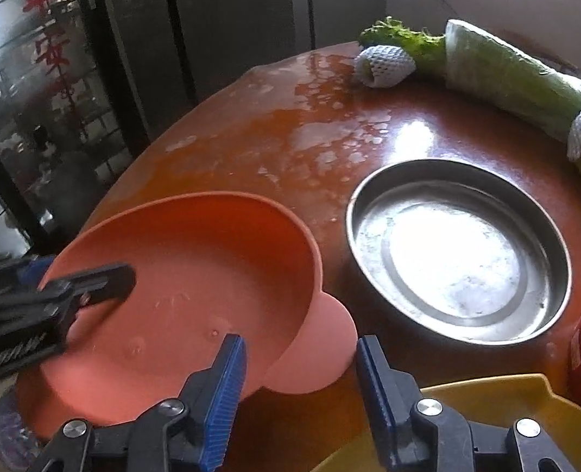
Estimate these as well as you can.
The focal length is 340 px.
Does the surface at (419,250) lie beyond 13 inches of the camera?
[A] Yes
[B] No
B
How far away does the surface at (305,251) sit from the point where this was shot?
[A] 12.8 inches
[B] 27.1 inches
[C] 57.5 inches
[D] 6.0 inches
D
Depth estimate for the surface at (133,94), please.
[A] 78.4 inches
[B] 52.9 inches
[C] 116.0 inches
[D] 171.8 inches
B
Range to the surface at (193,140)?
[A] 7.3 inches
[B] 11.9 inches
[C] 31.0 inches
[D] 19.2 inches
B
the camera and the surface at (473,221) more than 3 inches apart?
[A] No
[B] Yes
B
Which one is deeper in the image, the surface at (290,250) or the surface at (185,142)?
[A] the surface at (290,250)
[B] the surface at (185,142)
B
